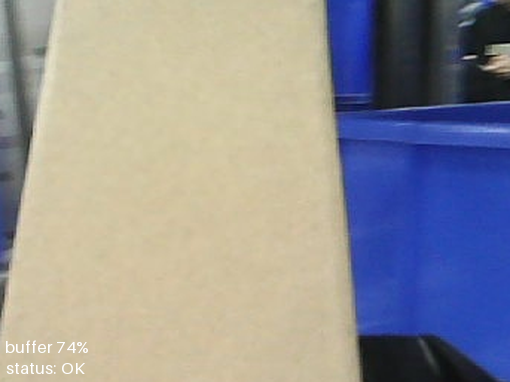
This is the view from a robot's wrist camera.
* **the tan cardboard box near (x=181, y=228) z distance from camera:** 0.092 metres
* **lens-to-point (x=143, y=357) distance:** 0.087 metres
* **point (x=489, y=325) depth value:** 0.515 metres
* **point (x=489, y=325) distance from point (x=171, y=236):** 0.462 metres
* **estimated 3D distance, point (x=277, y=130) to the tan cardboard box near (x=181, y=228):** 0.018 metres
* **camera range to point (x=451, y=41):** 1.142 metres
